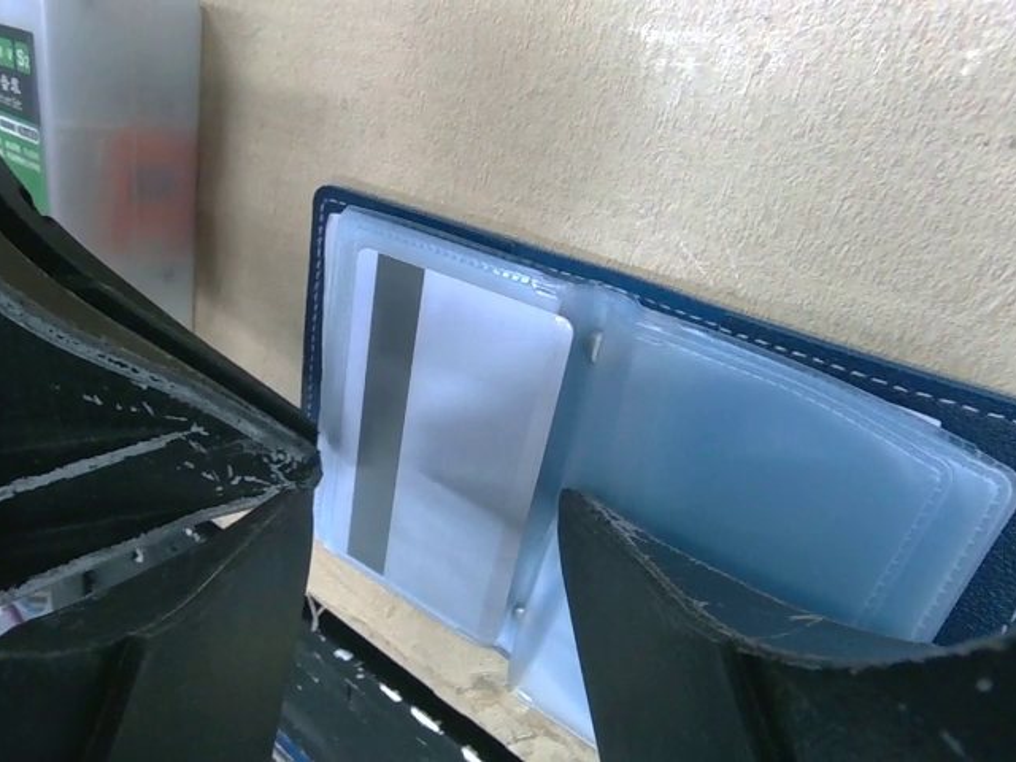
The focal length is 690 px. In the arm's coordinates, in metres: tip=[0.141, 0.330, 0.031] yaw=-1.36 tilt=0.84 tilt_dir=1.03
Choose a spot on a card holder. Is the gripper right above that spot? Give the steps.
Card holder: pixel (515, 384)
Where the gripper would land: (466, 494)
Gap right in the picture ≈ 0.012 m
Gap up in the picture ≈ 0.028 m
Picture right, in the arm's axes = (cos(yaw), sin(yaw)) = (cos(-1.36), sin(-1.36)) = (0.209, -0.978)
Picture up, in the arm's axes = (-sin(yaw), cos(yaw)) = (0.978, 0.209)
Move = gap right × picture right + gap up × picture up = 0.012 × (0.209, -0.978) + 0.028 × (0.978, 0.209) = (0.030, -0.006) m
Goal = tip + move = (0.141, 0.330) + (0.030, -0.006) = (0.171, 0.324) m
Distance to move = √(0.030² + (-0.006)²) = 0.031 m
Lined up (within 0.02 m)? 0.031 ≥ 0.02, so no
